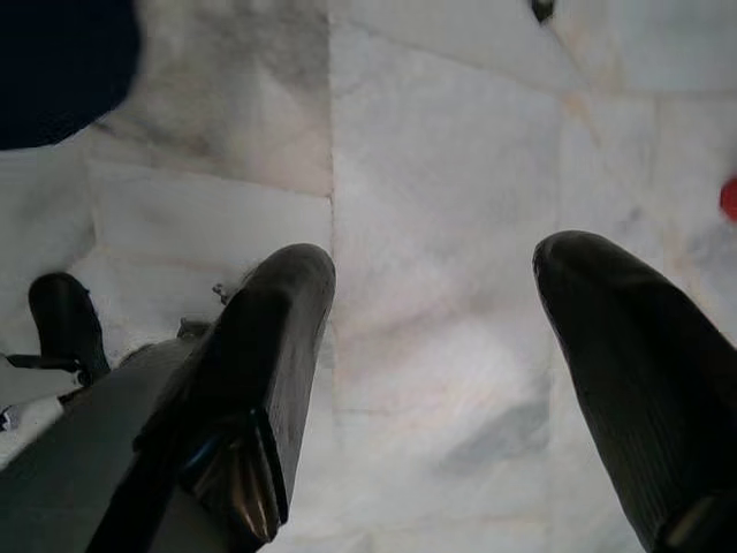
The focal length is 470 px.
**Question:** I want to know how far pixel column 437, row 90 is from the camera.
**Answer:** Roughly 61.1 cm

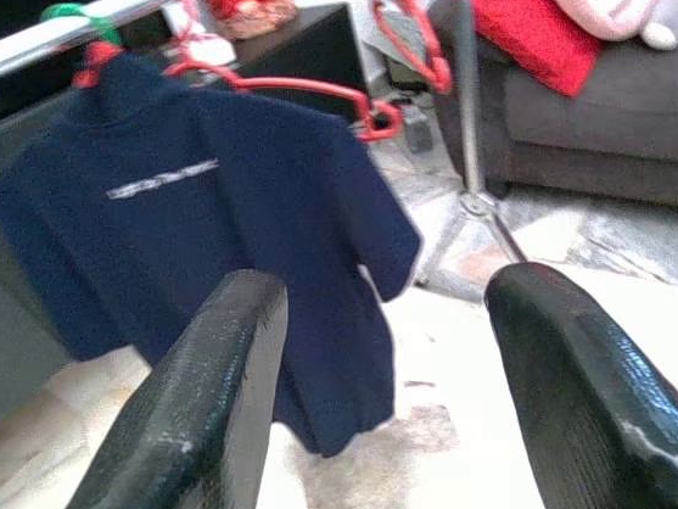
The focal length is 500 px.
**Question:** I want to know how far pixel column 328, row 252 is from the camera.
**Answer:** Roughly 51.4 cm

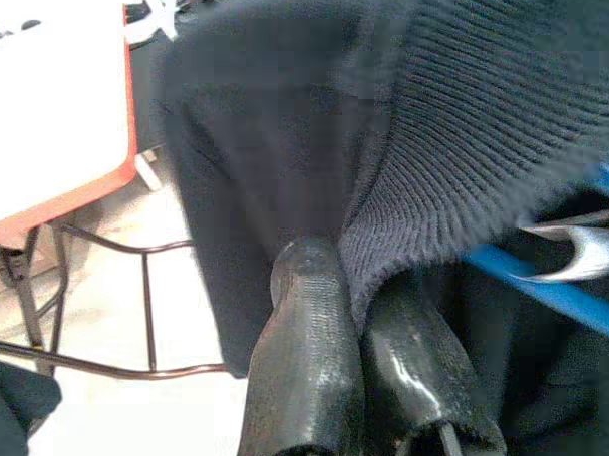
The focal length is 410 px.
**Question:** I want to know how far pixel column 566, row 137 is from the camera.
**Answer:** Roughly 5.7 cm

